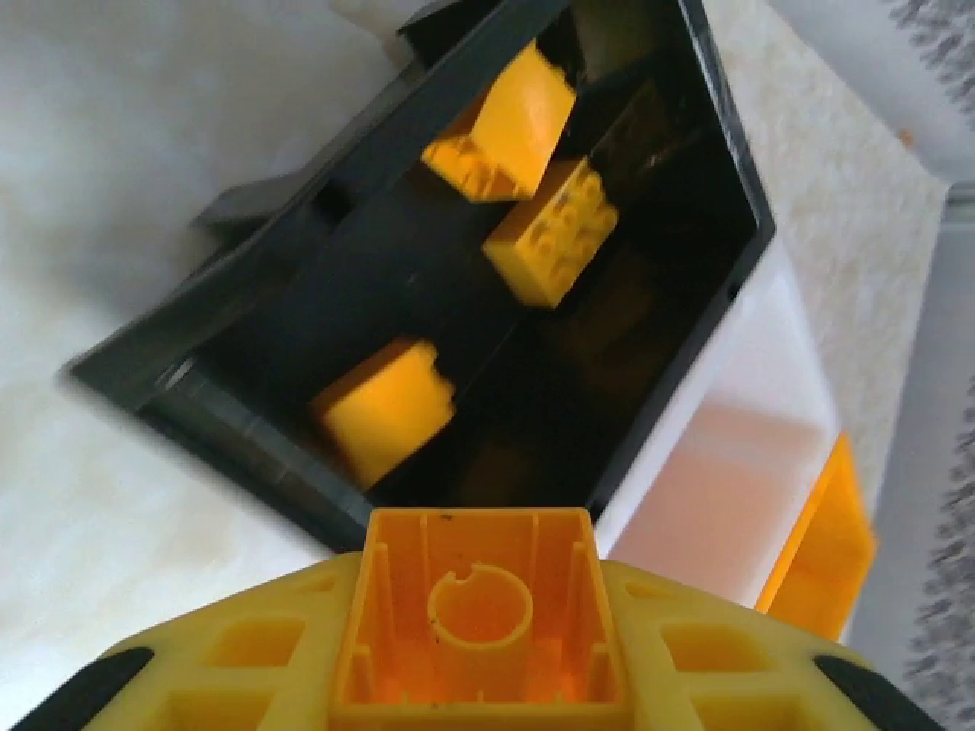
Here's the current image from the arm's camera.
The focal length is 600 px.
To fit around the yellow lego at pixel (553, 232), the fingers should spread 1.4 inches.
Measured end to end, the yellow lego at pixel (553, 232) is approximately 2.1 inches.
